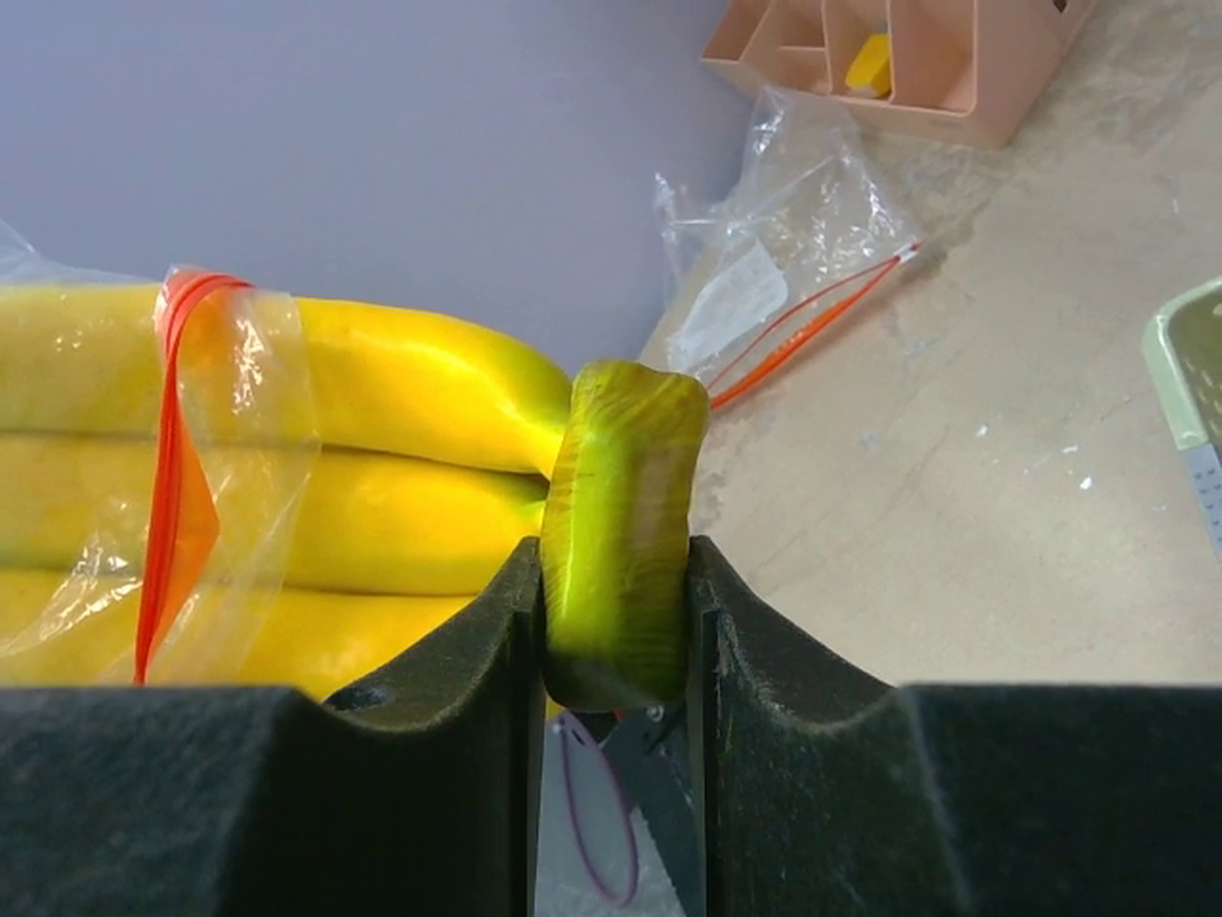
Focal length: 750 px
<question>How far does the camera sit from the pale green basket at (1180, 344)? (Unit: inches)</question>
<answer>It's about 11.9 inches away.</answer>
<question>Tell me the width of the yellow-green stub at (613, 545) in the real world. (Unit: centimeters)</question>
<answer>Just about 2.3 centimeters.</answer>
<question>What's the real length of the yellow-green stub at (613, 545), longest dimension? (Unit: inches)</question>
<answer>Estimated 2.1 inches.</answer>
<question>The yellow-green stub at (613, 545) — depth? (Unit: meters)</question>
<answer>Approximately 0.113 meters.</answer>
